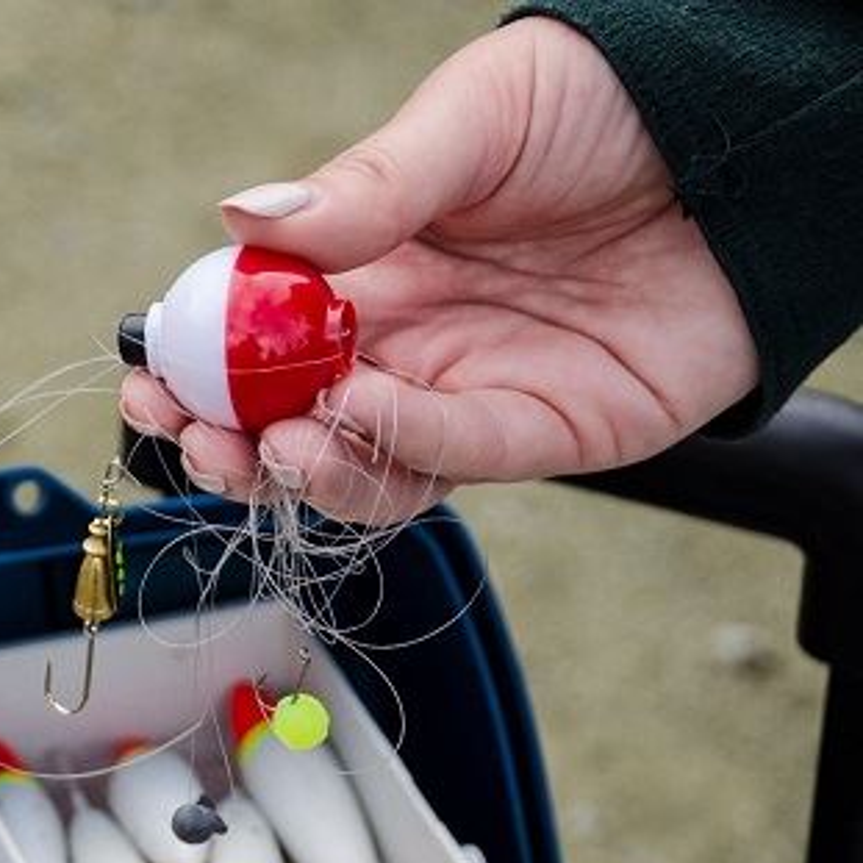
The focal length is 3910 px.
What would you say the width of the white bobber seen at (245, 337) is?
3.6cm.

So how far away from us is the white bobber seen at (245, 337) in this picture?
75.7cm.

